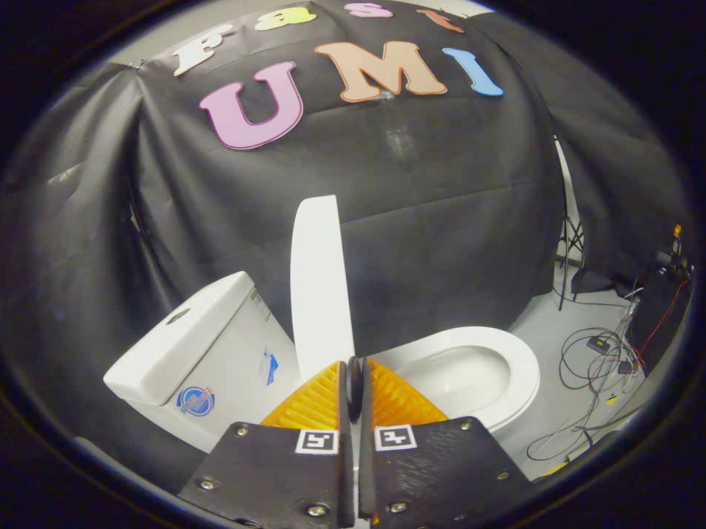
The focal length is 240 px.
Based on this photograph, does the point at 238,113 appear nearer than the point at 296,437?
No

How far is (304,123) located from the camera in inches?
22.47

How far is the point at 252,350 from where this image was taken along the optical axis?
332 mm

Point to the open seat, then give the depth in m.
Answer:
(498, 360), 0.389 m

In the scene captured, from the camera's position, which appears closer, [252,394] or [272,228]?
[252,394]

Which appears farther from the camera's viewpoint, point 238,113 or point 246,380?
point 238,113

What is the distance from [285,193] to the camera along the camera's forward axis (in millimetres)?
643

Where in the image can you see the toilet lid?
[318, 282]

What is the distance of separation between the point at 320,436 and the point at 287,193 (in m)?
0.677

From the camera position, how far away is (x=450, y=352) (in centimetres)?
47.6

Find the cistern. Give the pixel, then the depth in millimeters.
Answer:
(196,352), 211 millimeters

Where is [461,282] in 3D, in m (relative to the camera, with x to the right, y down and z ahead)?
(0.360, 0.067, 0.740)

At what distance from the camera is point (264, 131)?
567 millimetres

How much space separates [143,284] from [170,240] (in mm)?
177

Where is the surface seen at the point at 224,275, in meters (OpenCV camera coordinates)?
(-0.421, 0.038, 0.710)

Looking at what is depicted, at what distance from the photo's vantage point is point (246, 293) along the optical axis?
0.402m

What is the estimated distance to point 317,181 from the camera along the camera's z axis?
0.635 metres

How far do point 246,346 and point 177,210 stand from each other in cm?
55.8

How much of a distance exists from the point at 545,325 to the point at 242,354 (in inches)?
44.89

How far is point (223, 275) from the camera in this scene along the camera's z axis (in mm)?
710

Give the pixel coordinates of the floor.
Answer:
[553,400]
